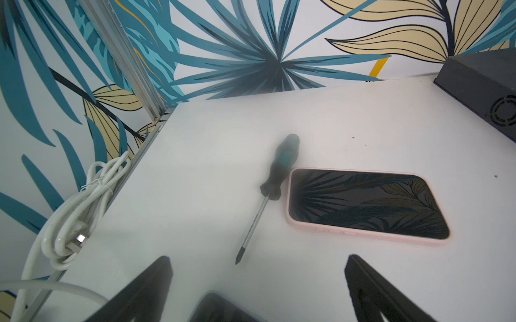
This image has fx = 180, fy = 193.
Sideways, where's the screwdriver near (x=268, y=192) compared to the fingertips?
Taken left-right from the claw, the screwdriver near (x=268, y=192) is located 0.013 meters right.

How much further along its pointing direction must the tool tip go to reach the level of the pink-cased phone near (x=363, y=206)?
Depth-wise, along the approach, the pink-cased phone near (x=363, y=206) lies in front of the fingers by 0.088 meters.

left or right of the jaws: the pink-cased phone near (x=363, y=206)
To line up with the pink-cased phone near (x=363, y=206), the gripper must shift right.

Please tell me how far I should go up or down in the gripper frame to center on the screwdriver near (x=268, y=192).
The up/down offset of the screwdriver near (x=268, y=192) from the tool axis, in the gripper's frame, is 0.042 meters down.

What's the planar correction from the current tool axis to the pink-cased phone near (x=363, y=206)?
To line the gripper up with the pink-cased phone near (x=363, y=206) in its own frame, it should move 0.112 meters right and 0.039 meters down.

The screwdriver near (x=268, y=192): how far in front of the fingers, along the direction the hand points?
The approach-axis offset between the TCP and the screwdriver near (x=268, y=192) is 0.115 meters.

